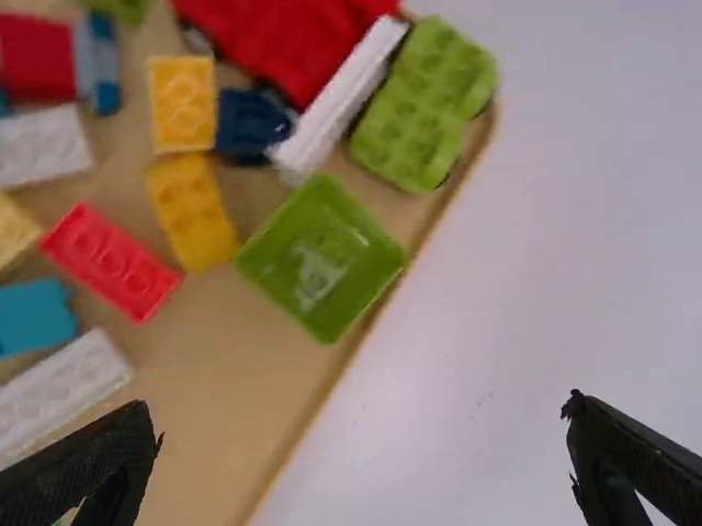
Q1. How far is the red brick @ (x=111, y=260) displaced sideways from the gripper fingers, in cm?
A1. Something like 13.1 centimetres left.

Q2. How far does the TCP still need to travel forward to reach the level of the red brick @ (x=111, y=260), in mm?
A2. 132 millimetres in the pointing direction.

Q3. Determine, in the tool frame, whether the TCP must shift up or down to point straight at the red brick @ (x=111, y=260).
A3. It's down in the gripper's frame.

